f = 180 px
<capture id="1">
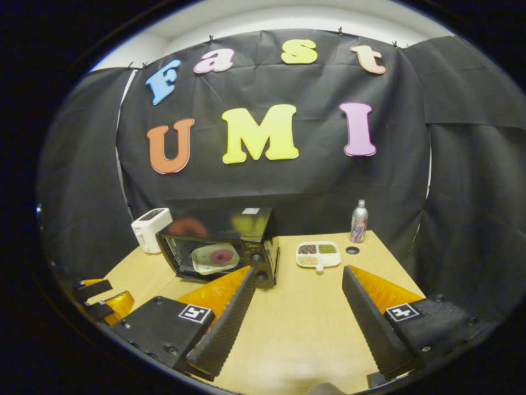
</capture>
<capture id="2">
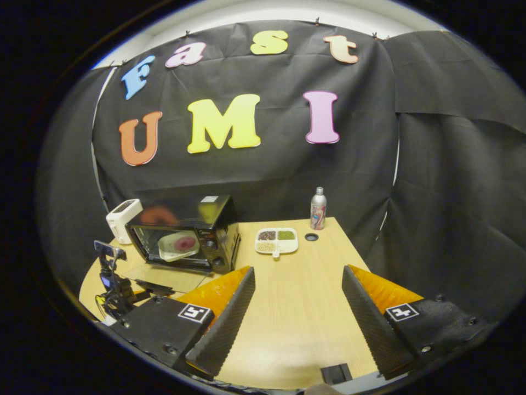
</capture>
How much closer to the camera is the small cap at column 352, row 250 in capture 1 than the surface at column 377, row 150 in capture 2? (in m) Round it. 0.16 m
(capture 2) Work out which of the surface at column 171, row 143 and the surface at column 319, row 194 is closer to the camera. The surface at column 319, row 194
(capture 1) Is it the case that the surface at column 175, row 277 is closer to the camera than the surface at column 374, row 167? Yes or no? Yes
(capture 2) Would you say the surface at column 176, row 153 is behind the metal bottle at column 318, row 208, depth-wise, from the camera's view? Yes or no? Yes
